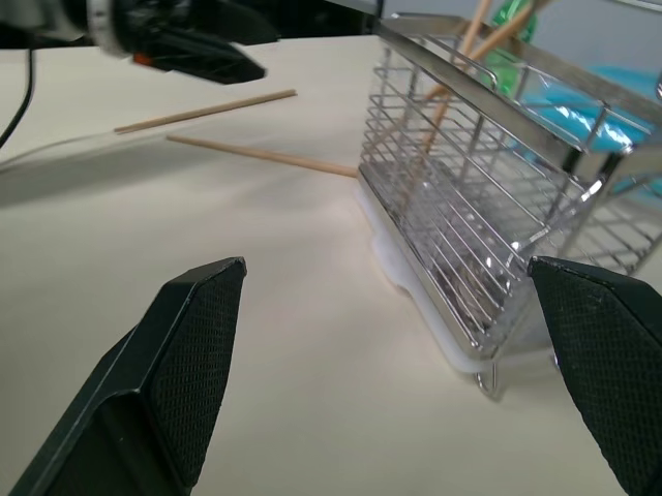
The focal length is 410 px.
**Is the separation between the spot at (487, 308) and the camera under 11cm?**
No

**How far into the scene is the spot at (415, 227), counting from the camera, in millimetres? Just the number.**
288

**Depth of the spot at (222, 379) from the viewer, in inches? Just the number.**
3

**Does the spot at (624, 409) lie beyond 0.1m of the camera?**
No

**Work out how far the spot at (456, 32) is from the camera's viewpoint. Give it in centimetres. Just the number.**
29

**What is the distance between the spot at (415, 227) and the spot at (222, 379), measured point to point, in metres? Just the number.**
0.22

